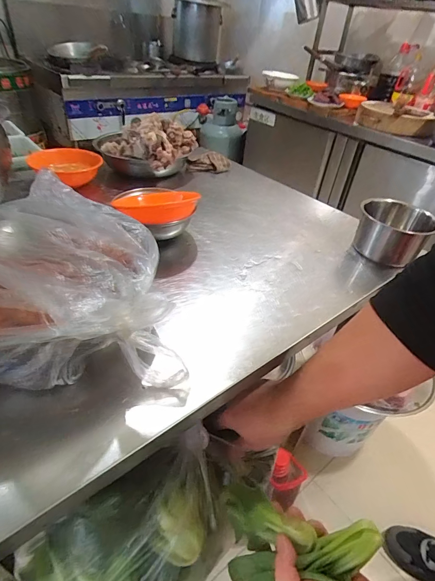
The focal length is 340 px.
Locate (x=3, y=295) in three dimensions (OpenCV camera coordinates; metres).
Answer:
(-0.196, 0.005, 0.313)

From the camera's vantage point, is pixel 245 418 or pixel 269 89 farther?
pixel 269 89

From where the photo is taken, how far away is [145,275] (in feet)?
1.169

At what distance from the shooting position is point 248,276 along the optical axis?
0.554m

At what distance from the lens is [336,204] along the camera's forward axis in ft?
6.842

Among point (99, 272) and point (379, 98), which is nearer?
point (99, 272)

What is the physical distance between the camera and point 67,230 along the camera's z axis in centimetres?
38.0

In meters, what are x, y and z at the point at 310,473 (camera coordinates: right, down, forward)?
(0.306, 0.606, 1.126)

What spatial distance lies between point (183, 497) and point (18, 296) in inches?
12.41

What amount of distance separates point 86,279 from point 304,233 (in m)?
0.494

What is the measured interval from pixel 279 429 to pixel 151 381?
206 mm

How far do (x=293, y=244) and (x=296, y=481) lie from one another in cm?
54.7

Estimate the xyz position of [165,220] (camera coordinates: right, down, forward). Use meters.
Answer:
(-0.083, -0.110, 0.537)

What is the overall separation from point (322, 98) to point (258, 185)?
141.0cm

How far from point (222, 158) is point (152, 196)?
382 mm

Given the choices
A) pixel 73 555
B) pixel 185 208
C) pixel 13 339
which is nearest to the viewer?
pixel 13 339

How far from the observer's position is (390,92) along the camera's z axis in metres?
2.064

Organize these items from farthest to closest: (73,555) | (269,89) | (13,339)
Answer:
1. (269,89)
2. (73,555)
3. (13,339)

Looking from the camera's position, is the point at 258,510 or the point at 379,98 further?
the point at 379,98

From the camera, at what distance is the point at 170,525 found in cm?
41.0

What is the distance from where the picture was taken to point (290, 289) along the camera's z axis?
534 millimetres

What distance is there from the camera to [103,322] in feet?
1.020

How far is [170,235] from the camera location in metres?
0.586
